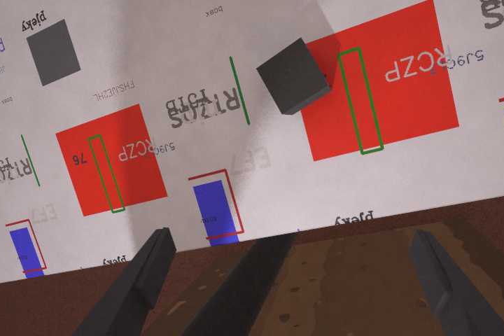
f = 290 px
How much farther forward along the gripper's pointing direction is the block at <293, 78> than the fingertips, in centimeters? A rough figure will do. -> Approx. 19 cm.
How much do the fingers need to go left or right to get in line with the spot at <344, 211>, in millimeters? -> It's 62 mm right.
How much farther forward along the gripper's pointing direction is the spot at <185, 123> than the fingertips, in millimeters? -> It's 241 mm.
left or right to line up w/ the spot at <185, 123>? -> Left.
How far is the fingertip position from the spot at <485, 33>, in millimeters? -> That's about 282 mm.
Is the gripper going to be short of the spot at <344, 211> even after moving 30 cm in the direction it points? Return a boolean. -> False
